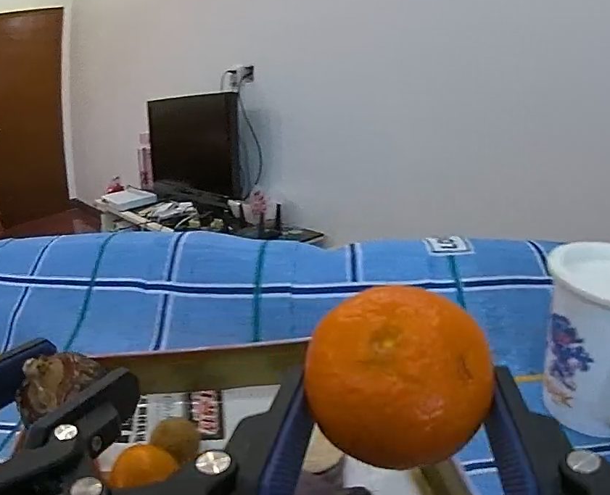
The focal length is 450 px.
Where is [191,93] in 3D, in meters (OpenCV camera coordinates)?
(-0.602, -0.776, 2.140)

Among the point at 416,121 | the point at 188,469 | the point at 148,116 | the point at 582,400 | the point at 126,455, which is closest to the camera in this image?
the point at 188,469

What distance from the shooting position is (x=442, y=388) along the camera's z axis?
8.7 cm

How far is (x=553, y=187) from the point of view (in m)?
1.004

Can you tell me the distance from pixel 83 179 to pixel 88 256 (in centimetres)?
404.3

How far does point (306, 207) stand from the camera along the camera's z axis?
1695 mm

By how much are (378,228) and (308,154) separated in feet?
1.306

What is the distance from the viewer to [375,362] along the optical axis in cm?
9.1

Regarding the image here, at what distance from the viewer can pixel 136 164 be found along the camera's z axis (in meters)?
2.798

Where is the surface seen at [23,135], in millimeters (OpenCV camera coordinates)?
(-2835, -1091, 3658)

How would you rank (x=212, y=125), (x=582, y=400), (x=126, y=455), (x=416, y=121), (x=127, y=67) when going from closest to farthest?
(x=126, y=455) < (x=582, y=400) < (x=416, y=121) < (x=212, y=125) < (x=127, y=67)

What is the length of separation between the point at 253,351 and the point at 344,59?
1.359m

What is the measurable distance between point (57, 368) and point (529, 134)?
115.2 centimetres

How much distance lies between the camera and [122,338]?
1.052ft

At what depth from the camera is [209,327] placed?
32.6 cm

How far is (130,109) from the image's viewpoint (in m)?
2.727

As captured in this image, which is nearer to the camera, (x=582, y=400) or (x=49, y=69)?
(x=582, y=400)

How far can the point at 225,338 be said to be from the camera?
32.1 cm

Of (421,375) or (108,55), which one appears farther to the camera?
(108,55)

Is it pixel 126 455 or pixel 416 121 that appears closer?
pixel 126 455

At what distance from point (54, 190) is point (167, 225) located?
2998 millimetres

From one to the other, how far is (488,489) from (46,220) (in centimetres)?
459.7

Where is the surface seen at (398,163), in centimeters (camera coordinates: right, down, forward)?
(28.5, -26.3, 134.8)
